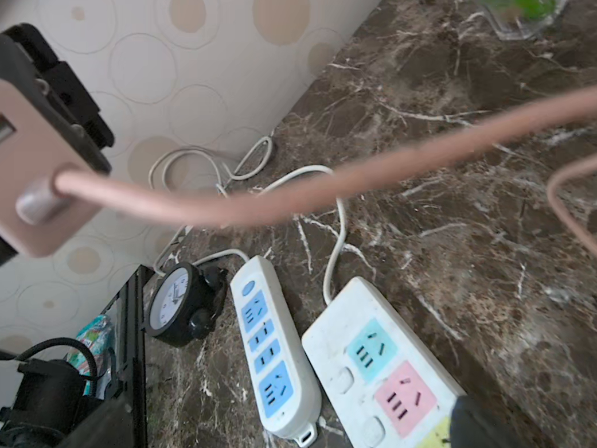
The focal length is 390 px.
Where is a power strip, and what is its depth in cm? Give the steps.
Position in the image: (391, 390)
Endpoints: (351, 442), (459, 387)
Apparent span = sqrt((459 - 351)**2 + (442 - 387)**2) = 121 px
True span ~ 8.3 cm
Depth = focal length * true span / apparent span = 390 * 8.3 / 121 = 26.8 cm
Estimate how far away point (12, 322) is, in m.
0.723
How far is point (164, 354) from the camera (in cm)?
54.6
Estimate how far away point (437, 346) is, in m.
0.292
